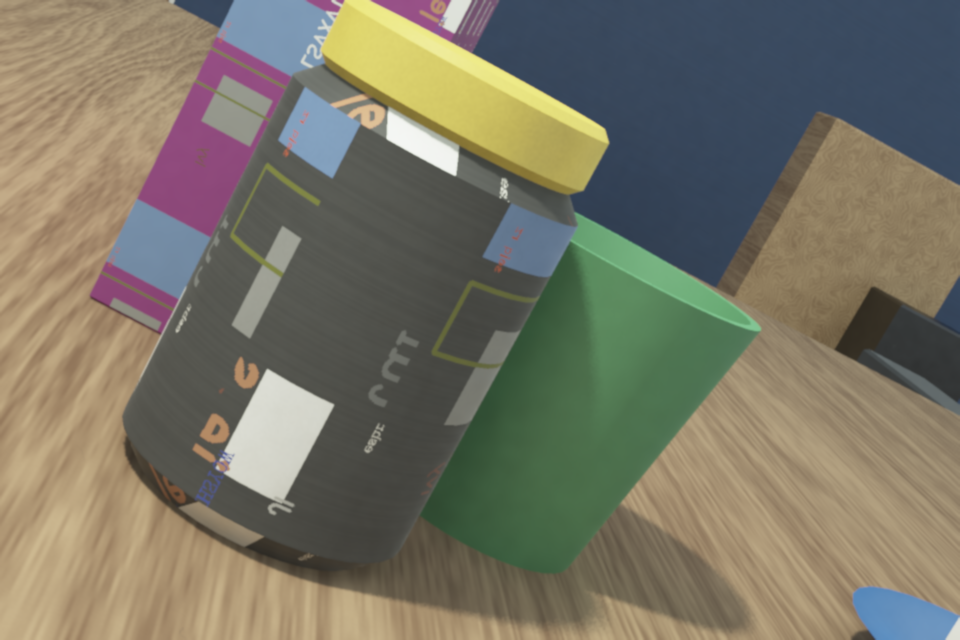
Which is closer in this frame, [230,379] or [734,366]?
[230,379]

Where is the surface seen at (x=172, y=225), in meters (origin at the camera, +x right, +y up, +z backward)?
(-0.082, 0.025, -0.404)

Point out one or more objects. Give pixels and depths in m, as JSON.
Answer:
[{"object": "cup", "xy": [585, 401], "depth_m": 0.362}]

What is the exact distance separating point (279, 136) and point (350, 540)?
82mm

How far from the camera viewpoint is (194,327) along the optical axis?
12.00 inches

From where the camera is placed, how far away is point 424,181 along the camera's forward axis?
0.286m

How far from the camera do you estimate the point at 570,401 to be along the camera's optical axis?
362 mm

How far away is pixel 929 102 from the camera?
126.55 inches

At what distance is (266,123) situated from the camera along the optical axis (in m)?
0.399

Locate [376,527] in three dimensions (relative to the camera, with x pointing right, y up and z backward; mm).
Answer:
(-21, -42, -310)

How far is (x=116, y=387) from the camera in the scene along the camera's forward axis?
1.165 feet

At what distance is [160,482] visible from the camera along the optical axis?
306mm

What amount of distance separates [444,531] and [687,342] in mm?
76

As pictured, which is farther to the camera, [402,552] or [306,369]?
[402,552]

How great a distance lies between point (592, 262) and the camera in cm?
35.2

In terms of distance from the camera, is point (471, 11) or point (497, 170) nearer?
point (497, 170)

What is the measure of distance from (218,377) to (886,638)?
0.241m

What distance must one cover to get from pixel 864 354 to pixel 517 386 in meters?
1.518
